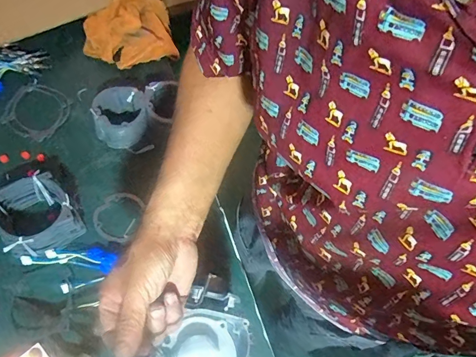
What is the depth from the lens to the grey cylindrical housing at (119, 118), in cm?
72.3
